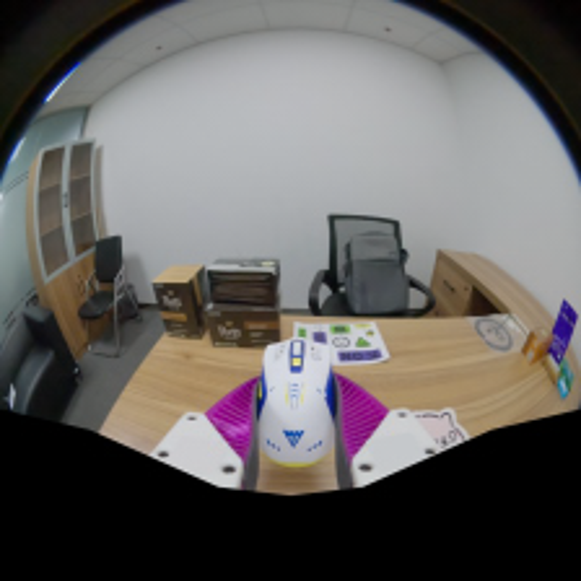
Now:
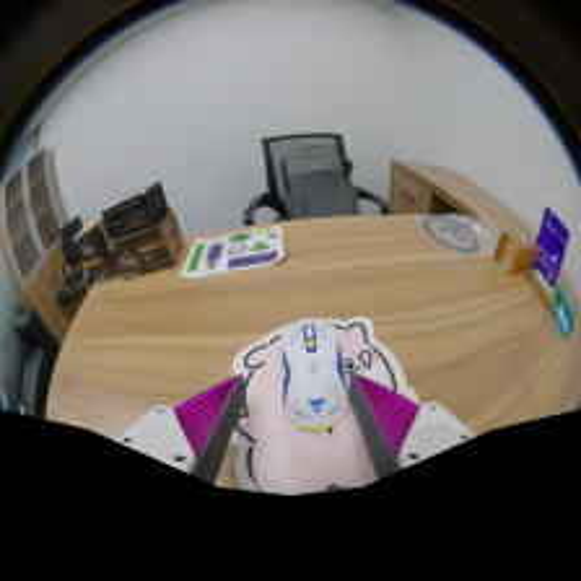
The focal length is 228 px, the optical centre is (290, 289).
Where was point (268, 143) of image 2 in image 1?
[333, 220]
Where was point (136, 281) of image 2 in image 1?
[232, 352]
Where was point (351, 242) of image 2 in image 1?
[431, 345]
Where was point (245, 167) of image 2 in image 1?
[301, 236]
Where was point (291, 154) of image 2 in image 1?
[356, 237]
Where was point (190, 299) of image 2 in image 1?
hidden
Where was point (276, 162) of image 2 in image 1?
[340, 241]
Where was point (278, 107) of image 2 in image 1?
[341, 182]
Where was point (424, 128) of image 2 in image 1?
[465, 214]
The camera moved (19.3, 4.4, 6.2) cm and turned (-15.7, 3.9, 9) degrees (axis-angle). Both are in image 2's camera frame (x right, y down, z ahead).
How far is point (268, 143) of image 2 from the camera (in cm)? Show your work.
In image 1: (333, 220)
Lens distortion: too large to triangulate
Depth by eye ~ 99.5 cm
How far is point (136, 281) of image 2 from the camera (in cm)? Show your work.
In image 1: (232, 352)
Lens distortion: too large to triangulate
Depth by eye ~ 41.0 cm
